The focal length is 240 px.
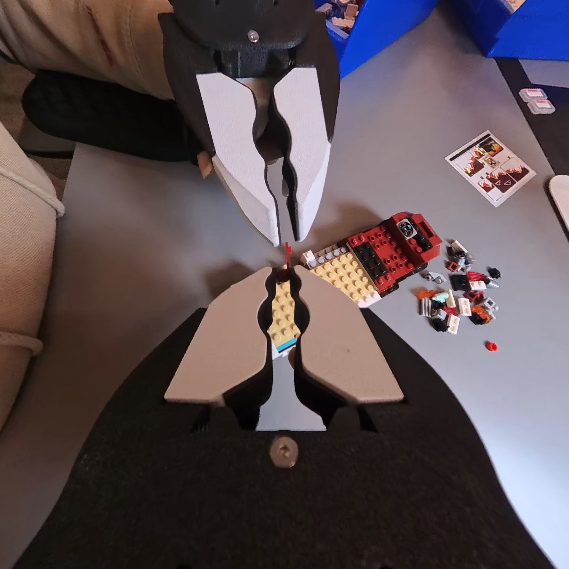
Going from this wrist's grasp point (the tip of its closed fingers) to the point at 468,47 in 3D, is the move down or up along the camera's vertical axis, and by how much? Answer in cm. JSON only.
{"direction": "up", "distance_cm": 37.1}

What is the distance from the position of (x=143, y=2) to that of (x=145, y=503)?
0.916 feet

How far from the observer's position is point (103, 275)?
0.19m

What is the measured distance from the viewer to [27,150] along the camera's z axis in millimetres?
311

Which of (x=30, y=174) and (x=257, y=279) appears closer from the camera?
(x=257, y=279)

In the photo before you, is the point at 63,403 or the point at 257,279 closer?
the point at 257,279

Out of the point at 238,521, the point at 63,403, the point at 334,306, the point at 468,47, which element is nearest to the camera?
the point at 238,521

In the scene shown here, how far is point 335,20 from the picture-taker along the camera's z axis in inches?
13.62

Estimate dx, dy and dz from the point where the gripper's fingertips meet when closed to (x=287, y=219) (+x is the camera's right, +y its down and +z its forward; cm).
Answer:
(0.4, -5.5, 8.9)

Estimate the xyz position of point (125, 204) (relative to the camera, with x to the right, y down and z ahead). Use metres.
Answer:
(-0.145, -0.073, 0.217)

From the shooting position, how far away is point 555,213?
0.29m

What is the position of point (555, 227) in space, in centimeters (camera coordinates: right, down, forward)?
(31.5, -6.6, 27.8)

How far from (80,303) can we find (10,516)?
0.13m

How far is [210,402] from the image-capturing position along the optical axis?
0.206 feet

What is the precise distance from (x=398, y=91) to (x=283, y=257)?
300 millimetres

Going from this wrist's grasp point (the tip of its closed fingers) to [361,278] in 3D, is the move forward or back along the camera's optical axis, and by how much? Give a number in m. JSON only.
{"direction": "forward", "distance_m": 0.057}

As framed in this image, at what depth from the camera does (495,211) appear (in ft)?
0.90

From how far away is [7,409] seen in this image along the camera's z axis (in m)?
0.15

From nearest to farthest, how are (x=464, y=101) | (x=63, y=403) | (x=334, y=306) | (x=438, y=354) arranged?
(x=334, y=306) → (x=63, y=403) → (x=438, y=354) → (x=464, y=101)

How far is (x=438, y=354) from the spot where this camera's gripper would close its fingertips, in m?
0.17

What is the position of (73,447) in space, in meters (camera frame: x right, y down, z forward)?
(-0.137, 0.106, 0.156)

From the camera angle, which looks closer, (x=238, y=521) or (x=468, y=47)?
(x=238, y=521)

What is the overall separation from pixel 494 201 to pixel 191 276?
0.35m

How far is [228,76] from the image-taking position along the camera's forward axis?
13.1 centimetres

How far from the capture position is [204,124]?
0.12 meters

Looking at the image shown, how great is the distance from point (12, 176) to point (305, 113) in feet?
0.61

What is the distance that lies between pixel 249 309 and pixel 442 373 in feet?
0.65
